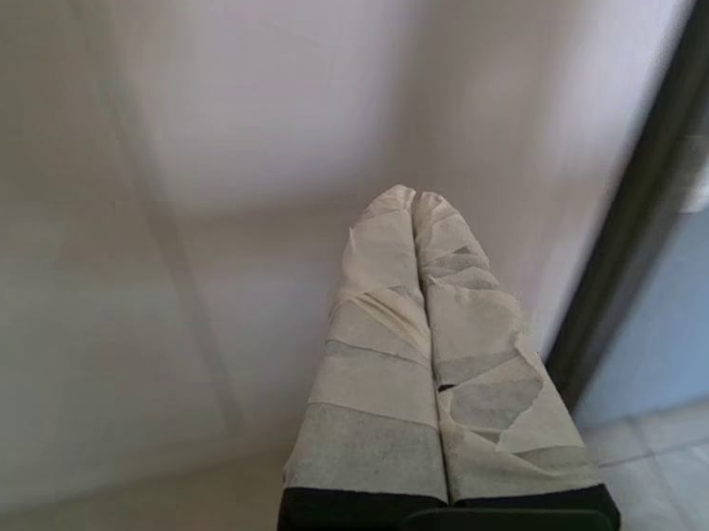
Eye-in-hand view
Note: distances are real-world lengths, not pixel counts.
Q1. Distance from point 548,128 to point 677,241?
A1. Looks like 223 millimetres.

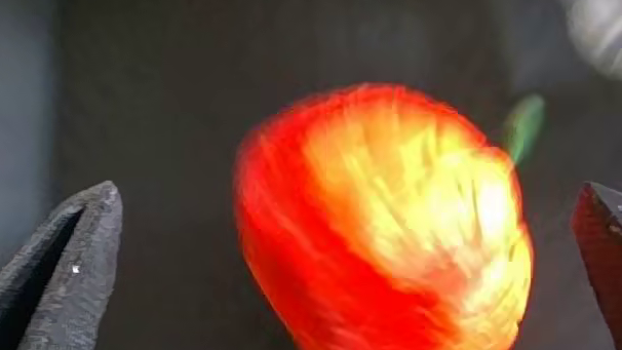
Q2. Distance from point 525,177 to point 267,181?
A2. Looks like 89 millimetres.

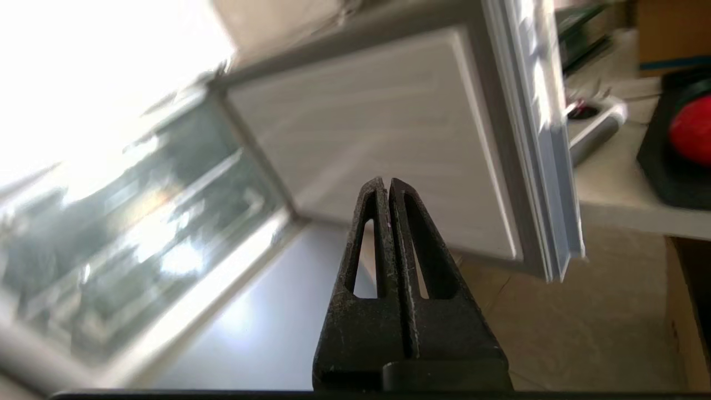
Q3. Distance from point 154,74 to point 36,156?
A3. Looks like 214 millimetres.

